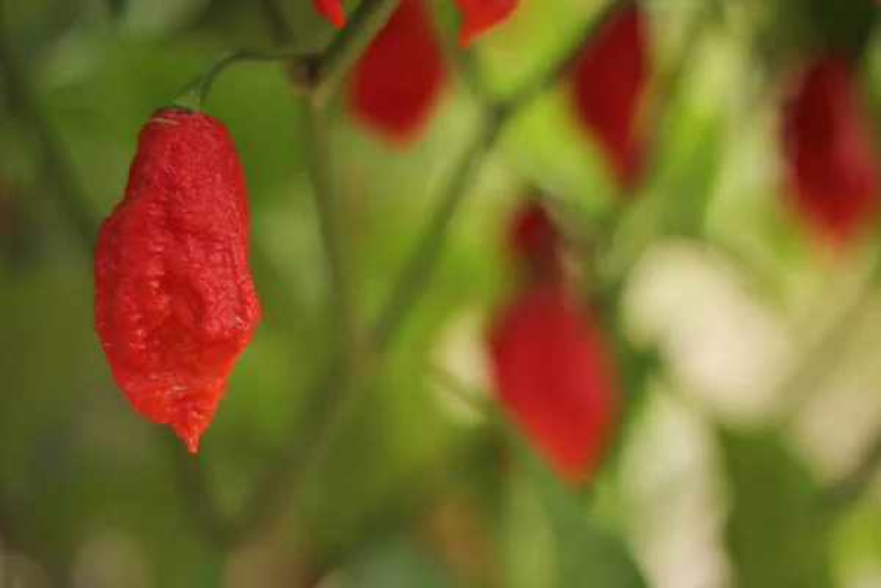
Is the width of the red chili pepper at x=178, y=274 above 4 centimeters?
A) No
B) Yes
A)
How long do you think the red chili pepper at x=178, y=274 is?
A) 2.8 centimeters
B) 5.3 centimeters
B)
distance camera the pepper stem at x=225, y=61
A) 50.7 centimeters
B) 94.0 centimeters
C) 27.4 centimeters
C)
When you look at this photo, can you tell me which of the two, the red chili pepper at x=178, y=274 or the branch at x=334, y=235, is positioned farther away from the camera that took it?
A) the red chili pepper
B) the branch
B)
